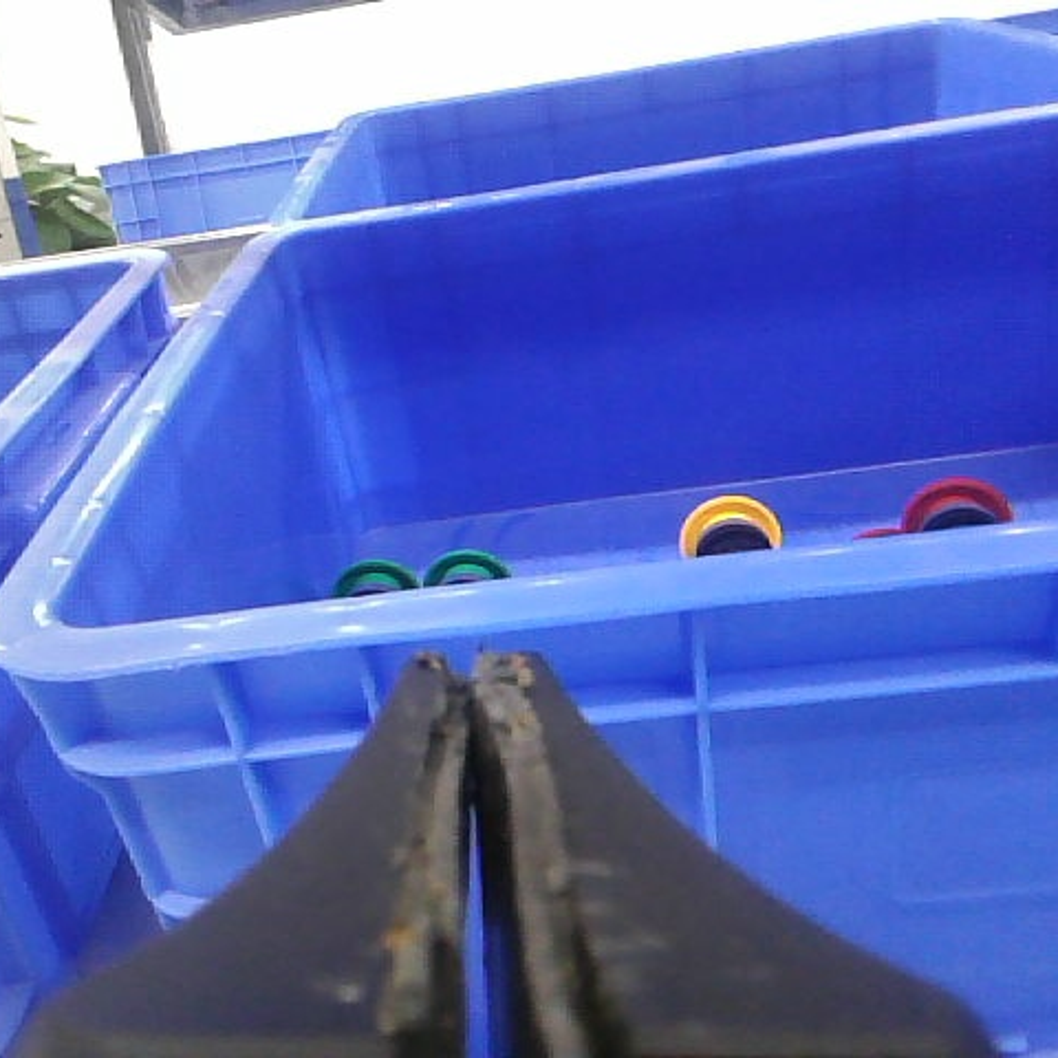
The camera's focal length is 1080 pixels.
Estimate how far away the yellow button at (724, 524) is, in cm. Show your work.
Actual size ≈ 3.6 cm
Edge pixels: (682, 529), (776, 518)
Size in pixels = √((776 − 682)² + (529 − 518)²) = 95 px
Depth = focal length × actual size / size in pixels = 1080 × 3.6 / 95 = 40.9 cm
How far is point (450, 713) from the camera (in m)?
0.099
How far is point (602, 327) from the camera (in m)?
0.497
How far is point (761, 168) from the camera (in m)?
0.463
